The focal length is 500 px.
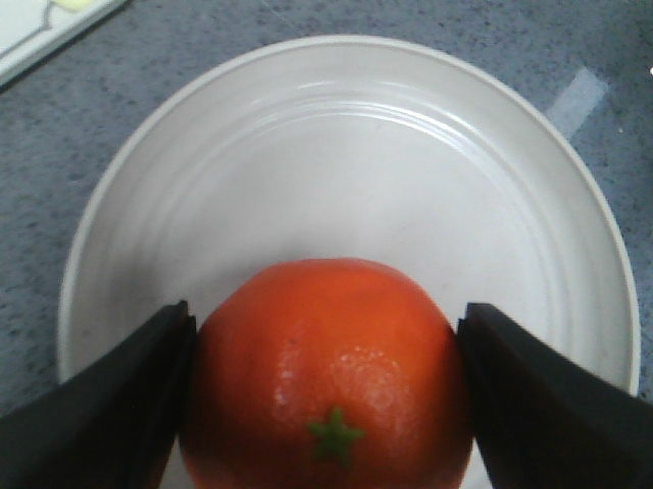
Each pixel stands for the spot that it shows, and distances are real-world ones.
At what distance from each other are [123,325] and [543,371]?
136 millimetres

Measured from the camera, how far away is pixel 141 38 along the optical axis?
0.681 feet

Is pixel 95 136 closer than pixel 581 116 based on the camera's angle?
Yes

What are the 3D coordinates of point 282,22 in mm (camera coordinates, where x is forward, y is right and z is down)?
(223, -20, -88)

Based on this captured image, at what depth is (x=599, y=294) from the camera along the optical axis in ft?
0.638

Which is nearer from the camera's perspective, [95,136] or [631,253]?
[95,136]

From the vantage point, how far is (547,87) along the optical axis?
24.1cm

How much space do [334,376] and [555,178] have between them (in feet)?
0.500

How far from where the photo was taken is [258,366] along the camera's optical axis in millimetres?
92

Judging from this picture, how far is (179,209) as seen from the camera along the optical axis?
0.188m

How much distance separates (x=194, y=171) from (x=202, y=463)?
0.387 feet

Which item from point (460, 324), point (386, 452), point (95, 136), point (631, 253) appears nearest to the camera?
point (386, 452)

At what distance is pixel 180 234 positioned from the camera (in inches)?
7.33

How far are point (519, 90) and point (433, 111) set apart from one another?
57 millimetres

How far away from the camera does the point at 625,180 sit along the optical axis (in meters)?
0.234

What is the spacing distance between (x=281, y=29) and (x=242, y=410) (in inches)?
6.99

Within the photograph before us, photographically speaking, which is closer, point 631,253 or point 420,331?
point 420,331

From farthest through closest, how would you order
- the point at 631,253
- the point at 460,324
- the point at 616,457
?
the point at 631,253, the point at 460,324, the point at 616,457

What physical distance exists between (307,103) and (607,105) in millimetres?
151

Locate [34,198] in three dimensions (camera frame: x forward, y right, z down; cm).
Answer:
(18.2, -10.5, -0.9)

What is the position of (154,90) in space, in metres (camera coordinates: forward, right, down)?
(0.202, -0.069, -0.053)

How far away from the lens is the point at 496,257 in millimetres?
208

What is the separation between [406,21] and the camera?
23.6 cm
